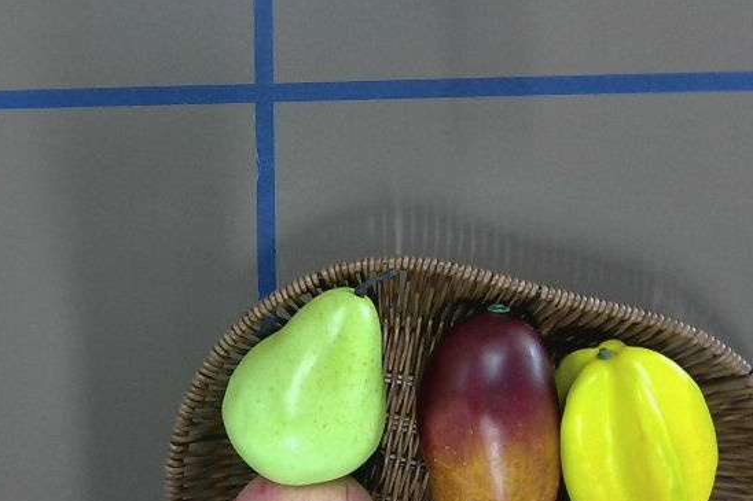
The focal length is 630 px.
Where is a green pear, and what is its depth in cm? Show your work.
Position in the image: (305, 395)
Edges: (292, 318), (321, 481)
Size in pixels = √((321 − 292)² + (481 − 318)²) = 166 px
Physical size ≈ 7.3 cm
Distance from the camera = focal length × physical size / size in pixels = 630 × 7.3 / 166 = 27.7 cm
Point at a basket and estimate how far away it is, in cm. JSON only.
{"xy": [430, 295], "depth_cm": 31.6}
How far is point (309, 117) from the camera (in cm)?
34.1
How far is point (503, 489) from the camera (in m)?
0.279
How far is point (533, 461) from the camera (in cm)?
27.8
